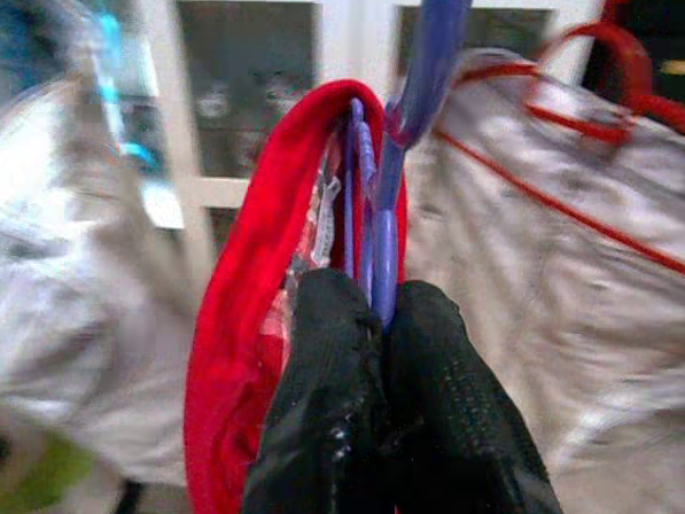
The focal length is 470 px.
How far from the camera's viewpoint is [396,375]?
2.86 inches

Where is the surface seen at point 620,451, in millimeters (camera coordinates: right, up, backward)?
(187, -131, -313)

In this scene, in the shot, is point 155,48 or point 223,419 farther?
point 155,48

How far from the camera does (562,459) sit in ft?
1.097

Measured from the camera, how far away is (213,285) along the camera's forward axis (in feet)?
0.487

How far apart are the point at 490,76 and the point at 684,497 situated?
12.13 inches

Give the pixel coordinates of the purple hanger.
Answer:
[414, 88]

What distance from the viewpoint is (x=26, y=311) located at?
0.763 feet

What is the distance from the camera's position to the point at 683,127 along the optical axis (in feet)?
0.849

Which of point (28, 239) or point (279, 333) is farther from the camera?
point (28, 239)

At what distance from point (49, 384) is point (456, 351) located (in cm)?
27.9

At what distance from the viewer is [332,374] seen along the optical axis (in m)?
0.062

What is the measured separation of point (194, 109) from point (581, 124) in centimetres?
71.5

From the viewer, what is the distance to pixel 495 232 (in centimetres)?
36.9

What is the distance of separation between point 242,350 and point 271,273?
0.091 feet

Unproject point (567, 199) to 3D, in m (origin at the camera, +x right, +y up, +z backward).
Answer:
(0.151, 0.039, -0.312)

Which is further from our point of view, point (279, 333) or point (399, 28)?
point (399, 28)

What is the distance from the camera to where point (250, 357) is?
0.143 meters
